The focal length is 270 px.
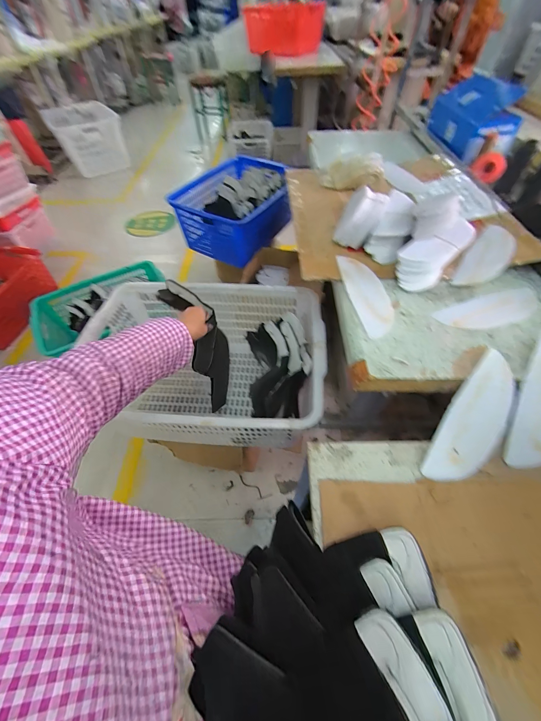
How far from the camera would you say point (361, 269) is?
53.7 cm

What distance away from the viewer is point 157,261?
6.098 ft

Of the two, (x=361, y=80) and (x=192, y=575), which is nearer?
(x=192, y=575)

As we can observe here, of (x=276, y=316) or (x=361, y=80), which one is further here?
(x=361, y=80)

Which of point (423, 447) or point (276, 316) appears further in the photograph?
point (276, 316)

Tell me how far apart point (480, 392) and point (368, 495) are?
0.227 m

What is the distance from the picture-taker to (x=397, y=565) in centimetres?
28.0

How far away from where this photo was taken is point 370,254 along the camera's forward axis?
1.881 feet

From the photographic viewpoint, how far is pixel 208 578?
355 millimetres

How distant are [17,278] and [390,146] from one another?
194.4 cm

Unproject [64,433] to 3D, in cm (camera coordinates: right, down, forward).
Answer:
(-20.1, 7.1, 26.6)

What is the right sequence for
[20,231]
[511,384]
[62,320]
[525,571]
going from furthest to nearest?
[20,231] → [62,320] → [511,384] → [525,571]

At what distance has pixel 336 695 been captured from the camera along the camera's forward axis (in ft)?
0.758

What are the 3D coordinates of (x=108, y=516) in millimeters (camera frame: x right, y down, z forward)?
(-225, 217, 379)

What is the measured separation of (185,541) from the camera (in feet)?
1.321

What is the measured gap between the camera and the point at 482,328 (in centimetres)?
47.3

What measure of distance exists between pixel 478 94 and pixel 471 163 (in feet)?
0.670

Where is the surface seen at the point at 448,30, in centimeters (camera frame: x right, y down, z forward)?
(80.2, -148.7, 123.0)

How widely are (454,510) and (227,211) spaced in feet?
4.585

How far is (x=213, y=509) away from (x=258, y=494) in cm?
16.3

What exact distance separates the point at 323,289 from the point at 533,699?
1.080 meters

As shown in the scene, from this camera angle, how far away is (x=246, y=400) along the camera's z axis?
2.680 feet

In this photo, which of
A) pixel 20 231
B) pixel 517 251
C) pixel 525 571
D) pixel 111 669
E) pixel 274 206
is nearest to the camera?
pixel 111 669
